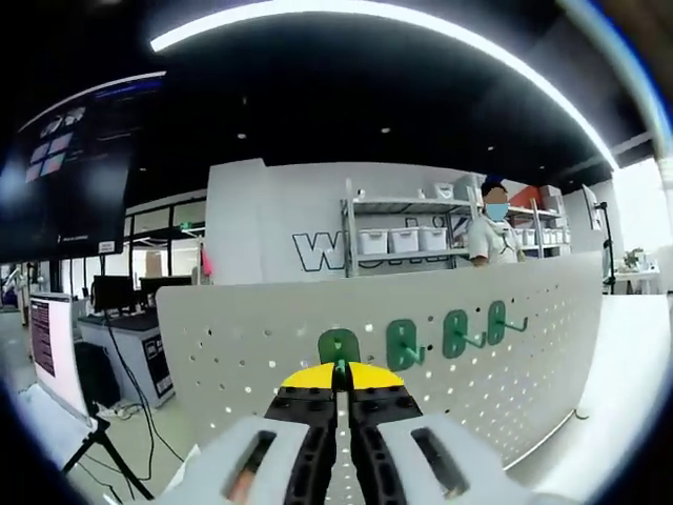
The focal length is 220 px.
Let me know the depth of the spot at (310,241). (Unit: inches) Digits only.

105.1

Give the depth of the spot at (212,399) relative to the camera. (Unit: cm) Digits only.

15.2

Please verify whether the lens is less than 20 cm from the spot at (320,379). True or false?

True

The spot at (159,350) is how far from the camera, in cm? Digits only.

140.3

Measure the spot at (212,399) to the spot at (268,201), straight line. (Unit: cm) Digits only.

272.6

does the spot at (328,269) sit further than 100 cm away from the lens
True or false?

True

